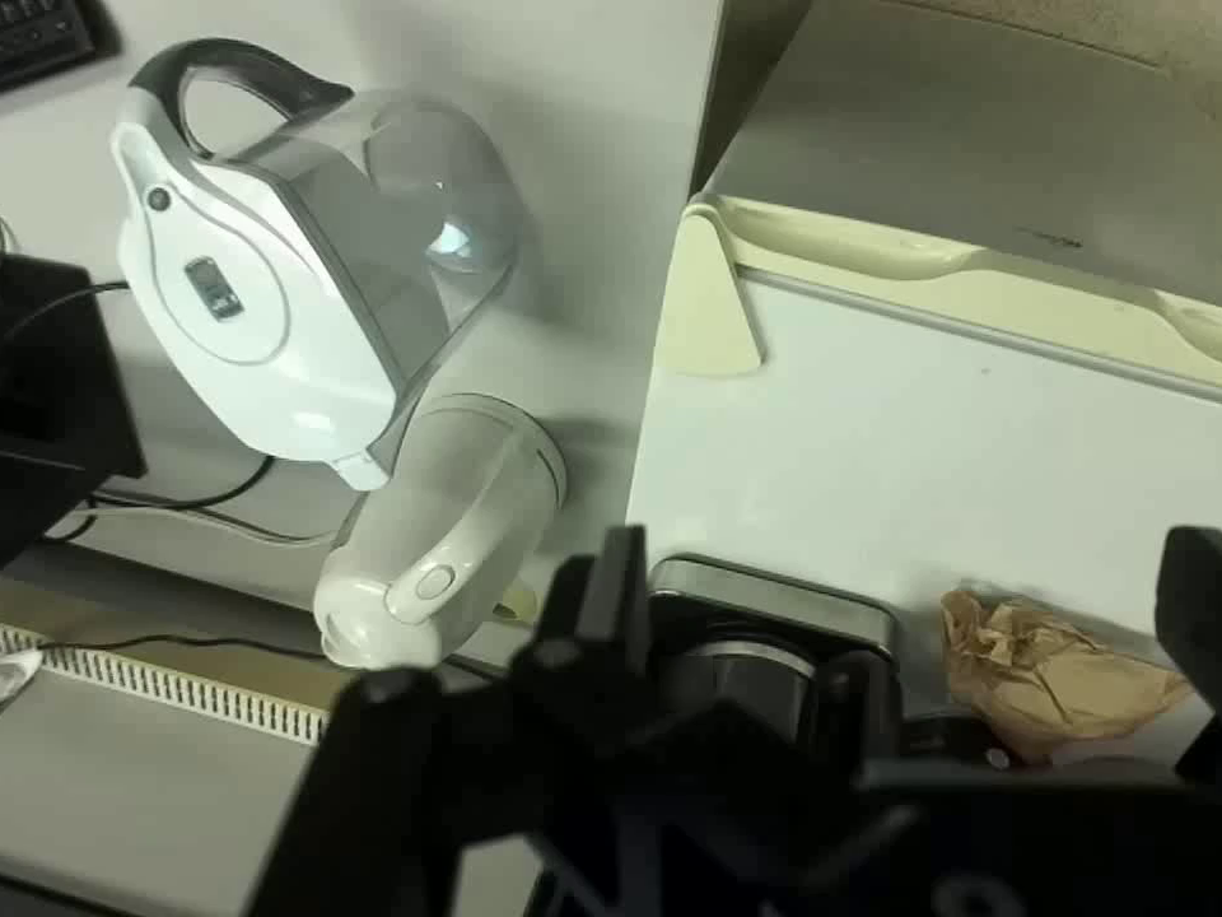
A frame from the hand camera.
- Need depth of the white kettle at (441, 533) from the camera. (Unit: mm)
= 720
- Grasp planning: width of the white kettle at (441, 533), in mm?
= 142
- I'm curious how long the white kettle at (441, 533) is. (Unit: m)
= 0.255
